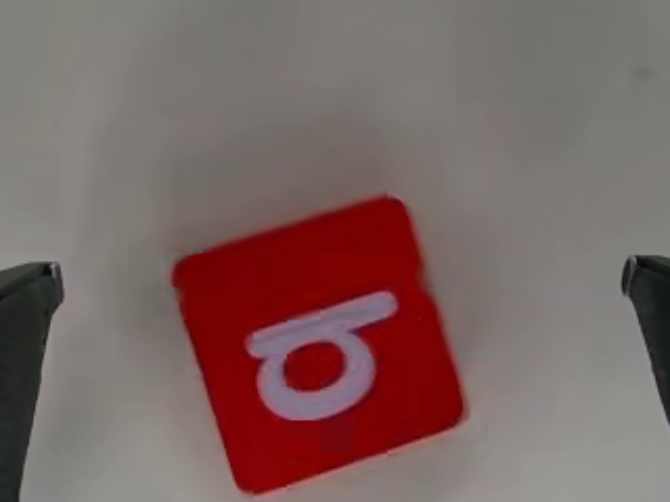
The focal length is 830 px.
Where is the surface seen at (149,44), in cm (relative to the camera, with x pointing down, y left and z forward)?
(-2.9, 2.6, 11.3)

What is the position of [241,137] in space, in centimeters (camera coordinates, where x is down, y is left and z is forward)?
(-1.6, 1.3, 11.6)

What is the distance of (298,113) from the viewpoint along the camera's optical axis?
4.62 inches

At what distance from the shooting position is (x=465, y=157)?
12.0 centimetres

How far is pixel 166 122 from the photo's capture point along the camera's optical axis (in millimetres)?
115

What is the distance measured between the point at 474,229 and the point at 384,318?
23 mm

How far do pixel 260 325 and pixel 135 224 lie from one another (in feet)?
0.081

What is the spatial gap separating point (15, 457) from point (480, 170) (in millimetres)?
72

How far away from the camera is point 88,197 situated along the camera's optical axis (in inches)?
4.46

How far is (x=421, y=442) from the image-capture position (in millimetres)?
118

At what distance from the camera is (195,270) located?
0.104 meters

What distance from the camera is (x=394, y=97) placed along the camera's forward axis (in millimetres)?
119

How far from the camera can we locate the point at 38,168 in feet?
0.369

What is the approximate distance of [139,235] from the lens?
11.4cm

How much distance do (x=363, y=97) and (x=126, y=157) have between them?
0.113ft

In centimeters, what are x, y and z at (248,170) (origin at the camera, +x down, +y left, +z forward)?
(-1.1, 1.2, 11.7)
